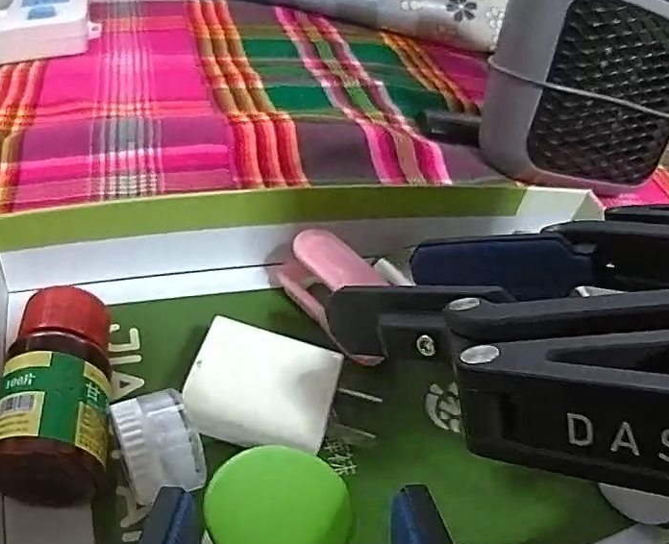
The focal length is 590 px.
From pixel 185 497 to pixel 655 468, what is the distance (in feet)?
0.276

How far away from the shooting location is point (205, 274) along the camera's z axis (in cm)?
20.7

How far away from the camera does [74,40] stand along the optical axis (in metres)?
0.324

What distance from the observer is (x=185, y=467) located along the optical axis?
0.132 m

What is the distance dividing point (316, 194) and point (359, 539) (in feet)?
0.372

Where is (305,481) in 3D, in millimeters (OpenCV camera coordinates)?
(-6, 46, 126)

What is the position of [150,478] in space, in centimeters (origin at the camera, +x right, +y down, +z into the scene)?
(-4.3, 4.8, 12.8)

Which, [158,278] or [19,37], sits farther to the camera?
[19,37]

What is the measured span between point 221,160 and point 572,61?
17.0 cm

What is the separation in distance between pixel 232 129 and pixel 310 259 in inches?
4.50

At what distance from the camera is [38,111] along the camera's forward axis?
0.276 m

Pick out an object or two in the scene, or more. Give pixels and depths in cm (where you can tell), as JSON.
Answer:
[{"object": "brown bottle", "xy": [53, 404], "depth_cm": 12.6}, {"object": "green tray", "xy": [253, 207], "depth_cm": 19.7}, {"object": "white block", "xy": [264, 384], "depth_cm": 15.5}, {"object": "green-capped jar", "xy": [277, 526], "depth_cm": 11.7}, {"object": "pink case", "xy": [334, 284]}, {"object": "small clear-capped vial", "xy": [157, 439]}]

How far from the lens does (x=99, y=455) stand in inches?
5.08

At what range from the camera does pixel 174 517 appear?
98 mm

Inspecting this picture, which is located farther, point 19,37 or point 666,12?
point 19,37

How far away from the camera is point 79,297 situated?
0.154 meters

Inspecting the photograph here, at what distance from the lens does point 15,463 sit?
119 millimetres

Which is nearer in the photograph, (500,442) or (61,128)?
(500,442)
